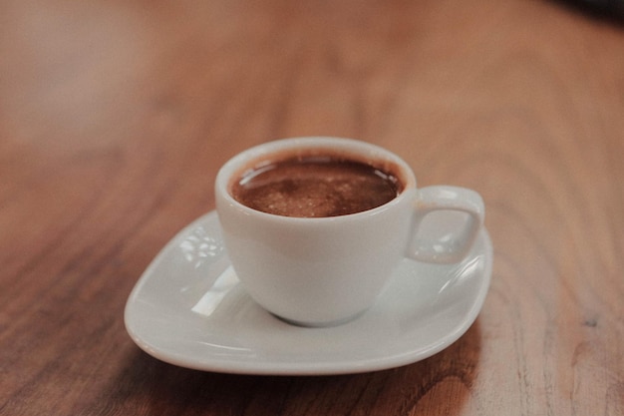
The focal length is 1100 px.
Operator: Does a 0.029 m opening suffice to grasp the white coffee cup at (335, 244) across its width?
A) No
B) Yes
Robot: A
Operator: Give me the longest visible dimension of the coffee at (315, 188).
A) 0.064 m
B) 0.123 m
Robot: A
Operator: Estimate the distance that separates the white saucer at (265, 343) and the white coffee cup at (335, 244).
A) 0.041 m
B) 0.088 m
C) 0.019 m
Robot: A
Operator: Teleop here, how wide is the cup handle at (455, 239) so I can set the jaws?
Robot: 0.024 m
